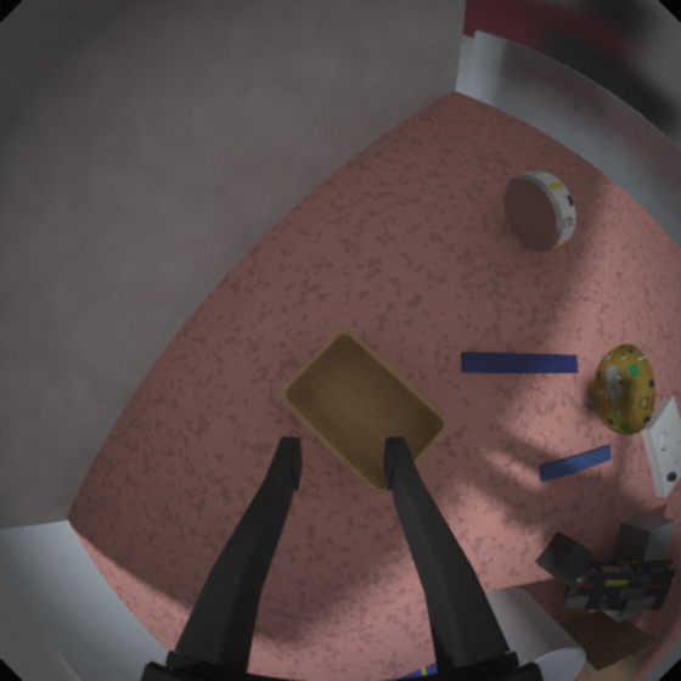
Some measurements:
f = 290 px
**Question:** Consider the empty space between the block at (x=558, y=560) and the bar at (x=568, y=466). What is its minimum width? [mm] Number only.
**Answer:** 61

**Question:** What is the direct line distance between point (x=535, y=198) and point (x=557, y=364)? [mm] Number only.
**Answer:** 163

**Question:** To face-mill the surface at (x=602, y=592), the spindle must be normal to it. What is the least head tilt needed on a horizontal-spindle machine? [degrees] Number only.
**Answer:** 50

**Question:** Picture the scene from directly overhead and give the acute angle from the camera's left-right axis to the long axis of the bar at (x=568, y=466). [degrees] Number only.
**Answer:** 2

